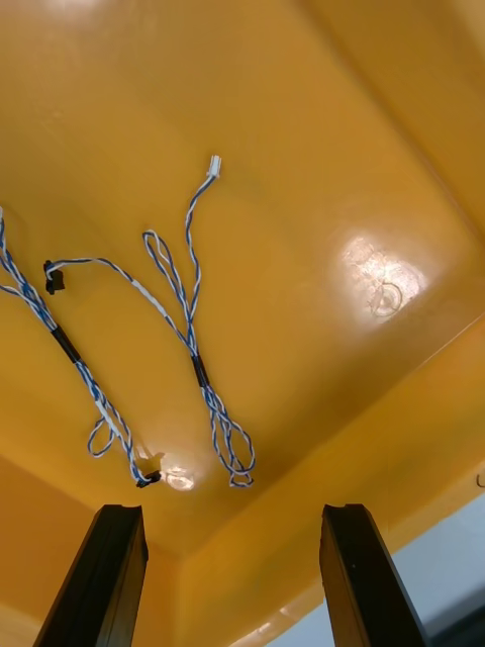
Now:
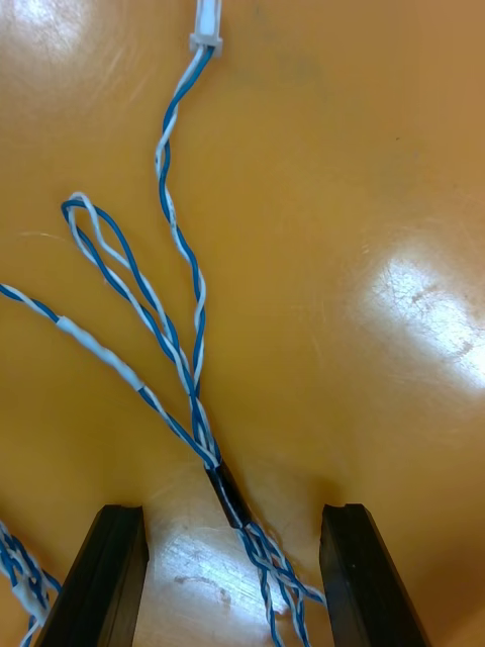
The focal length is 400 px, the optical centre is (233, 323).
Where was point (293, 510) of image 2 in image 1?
[230, 383]
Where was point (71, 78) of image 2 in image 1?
[153, 179]
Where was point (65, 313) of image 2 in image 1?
[136, 278]
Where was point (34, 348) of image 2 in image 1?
[120, 292]
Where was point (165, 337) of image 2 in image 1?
[180, 294]
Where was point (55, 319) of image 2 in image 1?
[131, 280]
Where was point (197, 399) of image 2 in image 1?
[191, 324]
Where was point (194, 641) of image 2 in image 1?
[175, 445]
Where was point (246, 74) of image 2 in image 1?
[229, 186]
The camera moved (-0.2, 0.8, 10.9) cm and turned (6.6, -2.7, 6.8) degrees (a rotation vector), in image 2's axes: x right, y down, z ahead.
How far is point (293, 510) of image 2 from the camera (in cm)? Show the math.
Same point in image 1: (230, 383)
Lens distortion: small
Corrected for the turn = (230, 383) rotated by (-6.6, 2.7, -6.8) degrees = (259, 430)
Disparity in y = 430 - 510 = -80 px
Pixels from centre = 430 - 323 = 107 px
Depth = (focal length · move down - pixels from centre · move ahead) / disparity = (400 · 0.8 - 107 · 10.9) / (-80) = (320 - 1166.3) / (-80) = -846.3 / (-80) = 10.6 cm
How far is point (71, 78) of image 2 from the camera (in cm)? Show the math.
Same point in image 1: (153, 179)
Lens distortion: small
Corrected for the turn = (153, 179) rotated by (-6.6, 2.7, -6.8) degrees = (162, 239)
Disparity in y = 239 - 78 = 161 px
Pixels from centre = 239 - 323 = -84 px
Depth = (focal length · move down - pixels from centre · move ahead) / disparity = (400 · 0.8 - (-84) · 10.9) / 161 = (320 - (-915.6)) / 161 = 1235.6 / 161 = 7.7 cm
